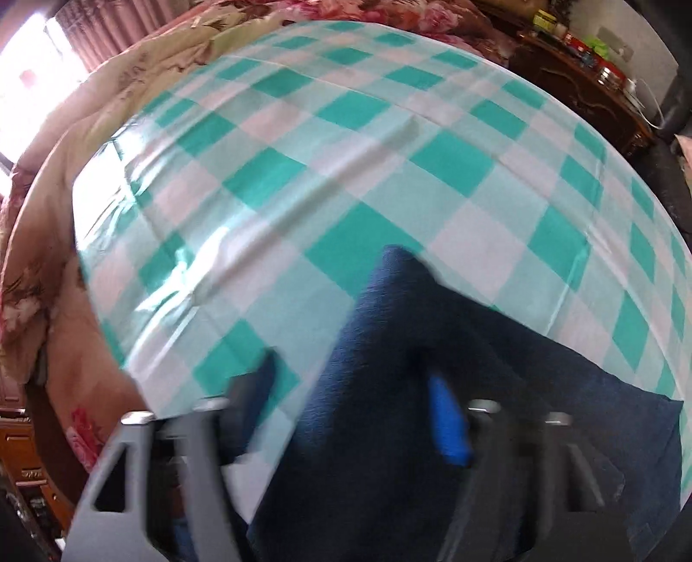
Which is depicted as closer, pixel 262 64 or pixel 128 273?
pixel 128 273

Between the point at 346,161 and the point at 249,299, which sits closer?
the point at 249,299

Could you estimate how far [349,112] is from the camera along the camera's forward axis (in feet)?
0.72

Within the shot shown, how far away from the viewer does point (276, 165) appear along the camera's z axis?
20.3 centimetres

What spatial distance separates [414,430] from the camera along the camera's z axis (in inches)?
4.76

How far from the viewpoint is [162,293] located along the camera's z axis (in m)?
0.17

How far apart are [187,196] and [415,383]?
235 millimetres

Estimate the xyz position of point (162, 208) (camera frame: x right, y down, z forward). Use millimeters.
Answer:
(-174, -74, 199)

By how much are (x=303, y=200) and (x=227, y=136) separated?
0.433ft

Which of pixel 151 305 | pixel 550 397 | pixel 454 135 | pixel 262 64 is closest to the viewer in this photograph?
pixel 550 397

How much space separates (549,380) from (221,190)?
0.28 meters

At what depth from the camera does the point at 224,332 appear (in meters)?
0.16

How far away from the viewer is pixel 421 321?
129 mm

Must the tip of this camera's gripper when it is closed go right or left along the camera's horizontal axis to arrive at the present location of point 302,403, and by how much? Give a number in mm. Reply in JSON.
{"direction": "left", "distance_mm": 28}

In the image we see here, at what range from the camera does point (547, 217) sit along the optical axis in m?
0.17

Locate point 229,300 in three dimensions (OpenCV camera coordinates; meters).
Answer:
(-0.079, 0.009, 0.168)

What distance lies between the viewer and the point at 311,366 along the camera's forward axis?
0.15 metres

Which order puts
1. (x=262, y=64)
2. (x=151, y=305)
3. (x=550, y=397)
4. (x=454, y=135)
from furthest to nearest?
(x=262, y=64) → (x=454, y=135) → (x=151, y=305) → (x=550, y=397)

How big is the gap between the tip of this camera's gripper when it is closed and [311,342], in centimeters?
3.5

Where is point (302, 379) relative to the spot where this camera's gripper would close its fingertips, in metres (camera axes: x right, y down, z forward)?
(-0.028, 0.018, 0.020)

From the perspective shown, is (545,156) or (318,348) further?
(545,156)

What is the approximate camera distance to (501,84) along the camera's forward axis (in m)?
0.24

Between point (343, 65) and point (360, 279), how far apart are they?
29.6cm

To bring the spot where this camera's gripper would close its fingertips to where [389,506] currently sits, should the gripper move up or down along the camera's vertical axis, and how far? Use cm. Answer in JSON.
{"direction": "down", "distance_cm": 8.2}

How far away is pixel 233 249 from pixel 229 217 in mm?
31

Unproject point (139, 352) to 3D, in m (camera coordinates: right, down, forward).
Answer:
(-0.167, 0.053, 0.162)

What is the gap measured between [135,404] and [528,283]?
12.26 inches
